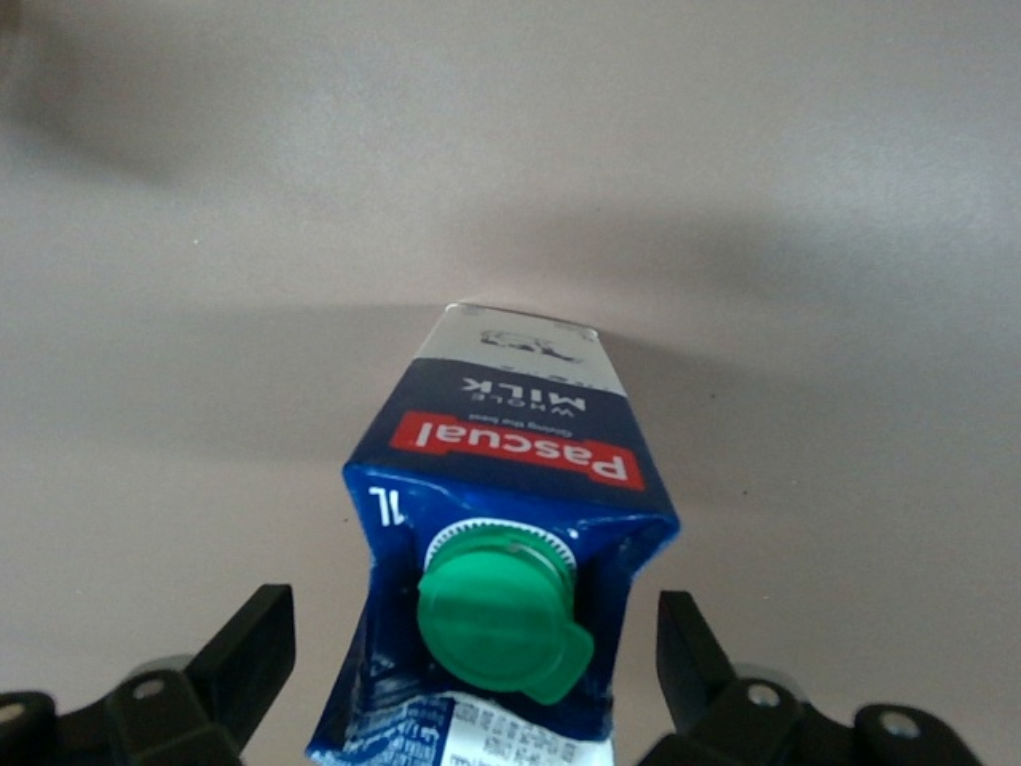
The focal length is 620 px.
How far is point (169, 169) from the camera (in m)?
0.282
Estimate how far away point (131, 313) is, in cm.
30.3
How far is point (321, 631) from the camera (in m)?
0.360
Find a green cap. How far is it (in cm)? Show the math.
Pixel: (498, 626)
Edge pixels: (420, 581), (591, 638)
Size in the image = sqrt((591 - 420)^2 + (638 - 581)^2) = 180 px
Actual size ≈ 3.4 cm
Depth = focal length * actual size / size in the image = 620 * 3.4 / 180 = 11.7 cm
